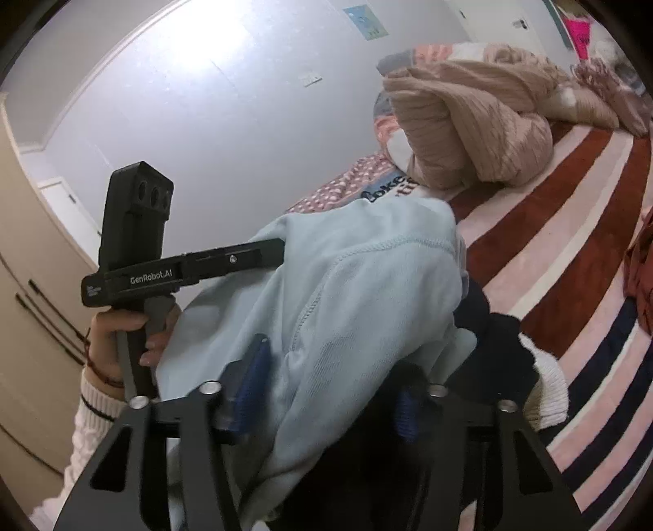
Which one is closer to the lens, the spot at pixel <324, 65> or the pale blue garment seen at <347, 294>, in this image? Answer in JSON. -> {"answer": "pale blue garment seen at <347, 294>"}
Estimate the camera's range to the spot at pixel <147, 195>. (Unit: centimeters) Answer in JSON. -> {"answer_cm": 16.7}
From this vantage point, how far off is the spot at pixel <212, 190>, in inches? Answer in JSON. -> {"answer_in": 66.8}
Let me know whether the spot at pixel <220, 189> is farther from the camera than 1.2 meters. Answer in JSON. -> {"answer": true}
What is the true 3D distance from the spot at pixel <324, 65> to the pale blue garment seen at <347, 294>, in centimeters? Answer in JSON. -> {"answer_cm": 220.1}
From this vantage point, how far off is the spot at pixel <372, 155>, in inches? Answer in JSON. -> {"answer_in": 35.9}
